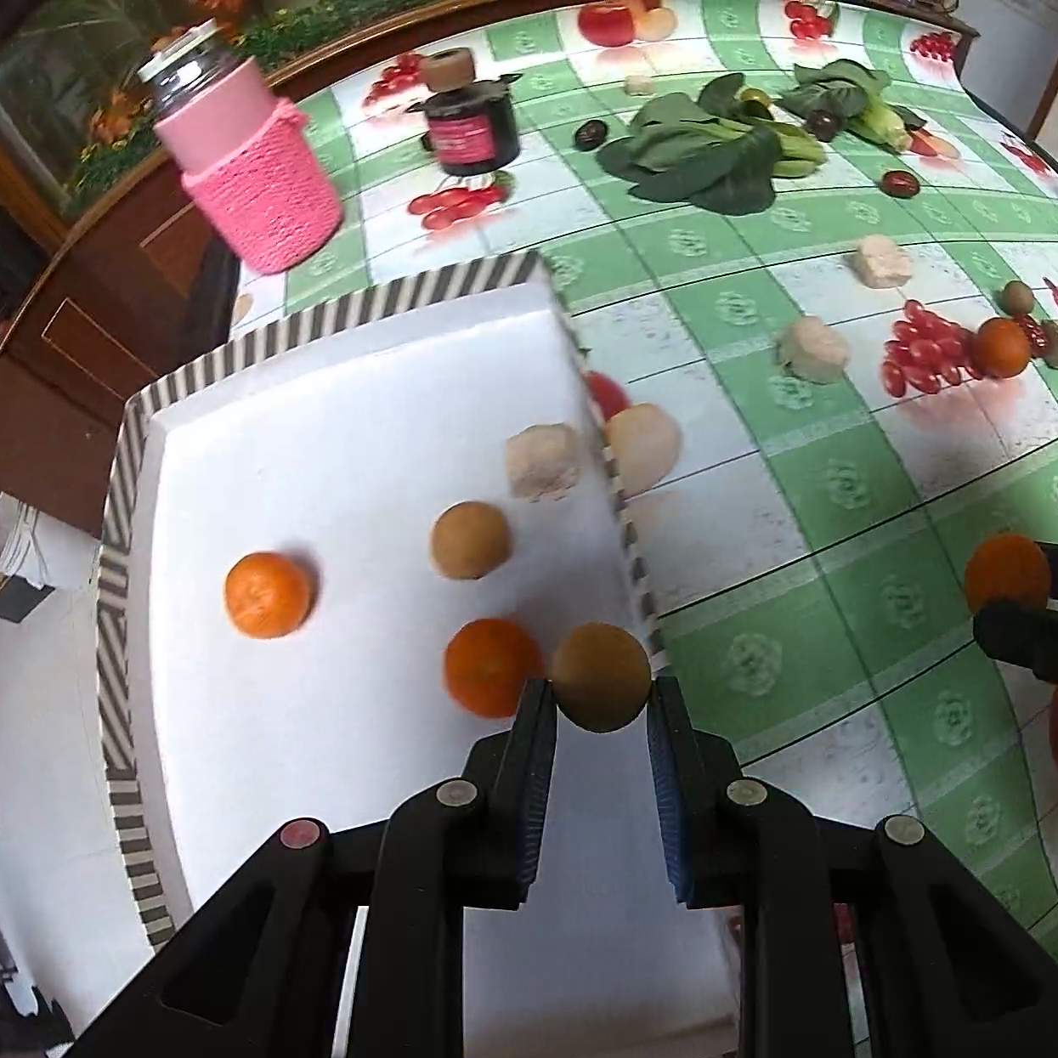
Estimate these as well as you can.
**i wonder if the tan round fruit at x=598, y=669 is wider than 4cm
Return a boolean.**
False

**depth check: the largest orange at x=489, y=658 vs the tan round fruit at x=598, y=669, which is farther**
The largest orange.

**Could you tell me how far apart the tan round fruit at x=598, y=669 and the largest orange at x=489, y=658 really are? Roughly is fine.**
0.05m.

